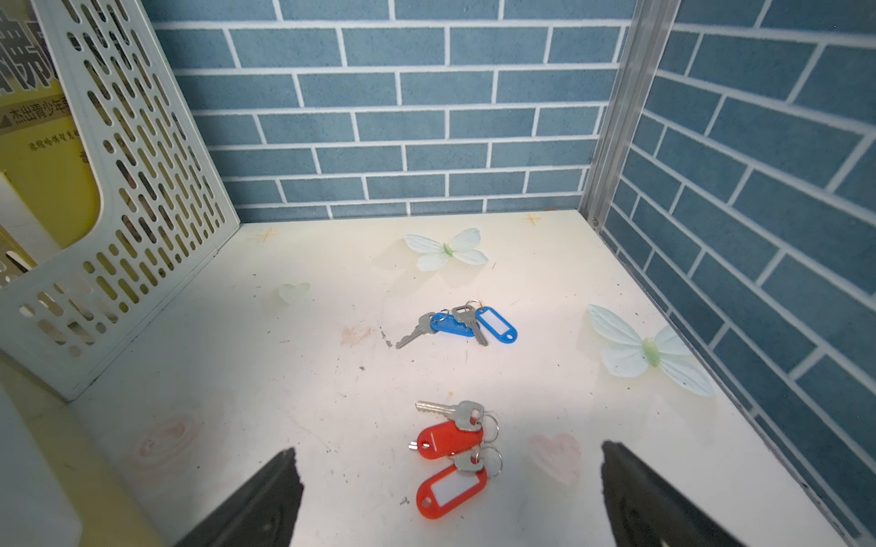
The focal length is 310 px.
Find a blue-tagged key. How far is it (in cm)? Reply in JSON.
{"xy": [491, 320], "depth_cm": 31.5}
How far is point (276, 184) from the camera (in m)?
0.464
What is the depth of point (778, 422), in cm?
27.4
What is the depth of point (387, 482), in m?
0.207
